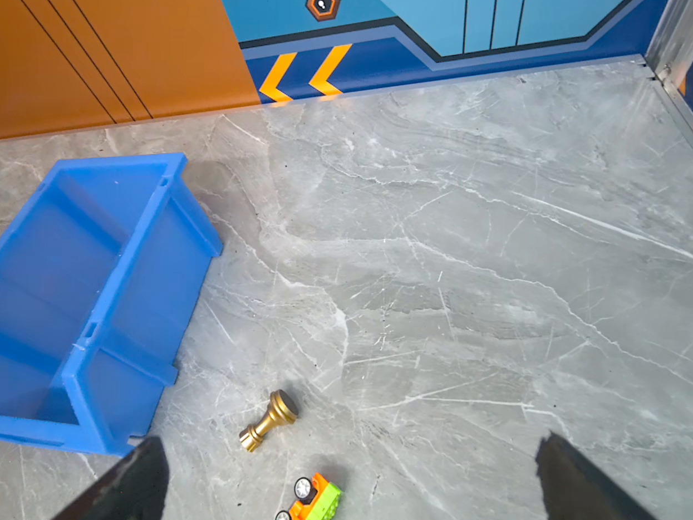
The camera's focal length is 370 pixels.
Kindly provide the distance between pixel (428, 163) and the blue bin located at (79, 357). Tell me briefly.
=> Approximately 38.2 centimeters.
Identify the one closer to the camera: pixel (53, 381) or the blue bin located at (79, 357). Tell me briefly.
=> That's the blue bin located at (79, 357).
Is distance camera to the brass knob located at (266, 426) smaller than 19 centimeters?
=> No.
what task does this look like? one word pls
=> Sorting
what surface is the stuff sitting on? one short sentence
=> It's sitting on a gray marble-patterned surface with white veins.
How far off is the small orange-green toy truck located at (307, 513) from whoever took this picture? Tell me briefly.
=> About 27.3 centimeters.
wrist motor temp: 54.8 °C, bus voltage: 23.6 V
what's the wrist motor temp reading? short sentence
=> The wrist motor temperature is 54.8 °C.
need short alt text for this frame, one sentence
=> Wrist-camera view of a blue plastic bin, a brass-colored knob and a small toy vehicle in front of a gripper.
